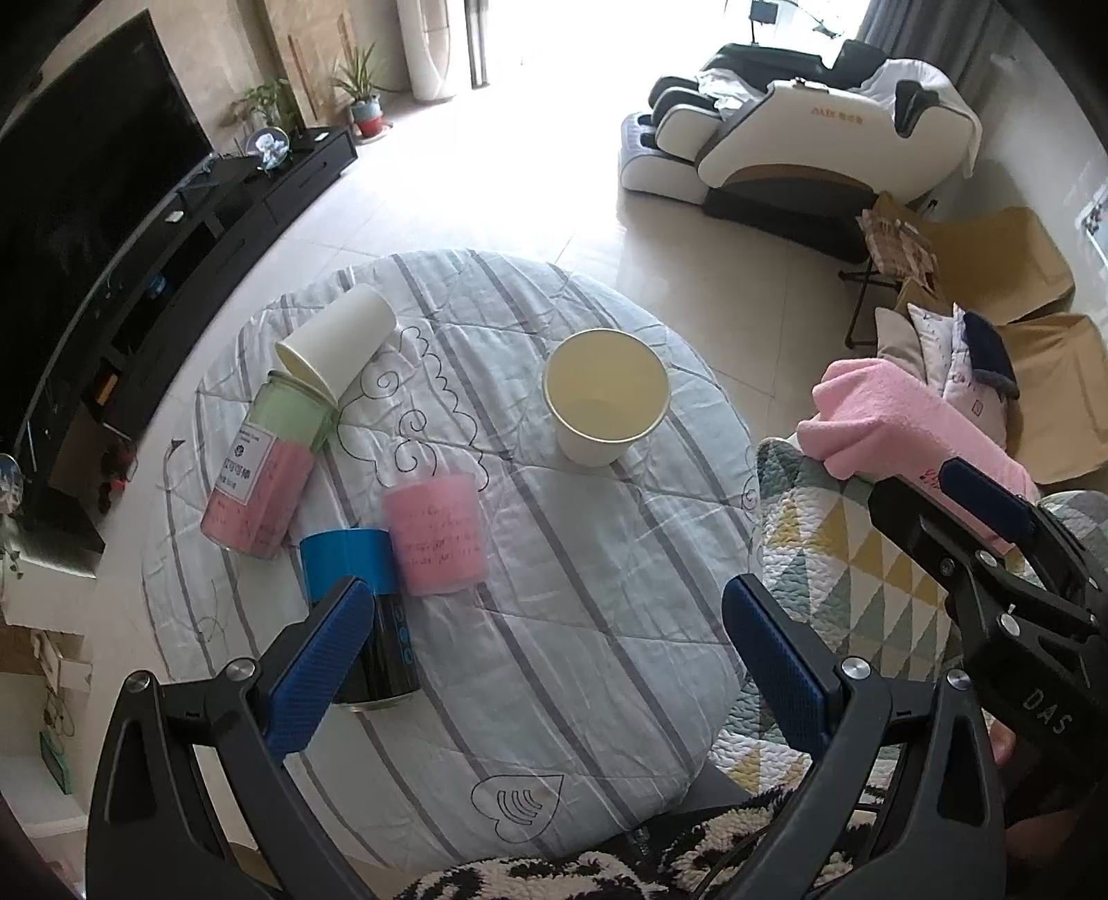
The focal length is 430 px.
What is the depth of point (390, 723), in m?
0.25
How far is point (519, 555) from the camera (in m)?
0.30
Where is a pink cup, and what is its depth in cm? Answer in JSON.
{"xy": [433, 517], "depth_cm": 25.0}
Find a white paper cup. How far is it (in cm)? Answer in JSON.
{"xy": [606, 385], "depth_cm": 25.6}
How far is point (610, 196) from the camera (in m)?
1.48
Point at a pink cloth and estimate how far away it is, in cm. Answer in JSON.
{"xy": [879, 423], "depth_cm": 53.4}
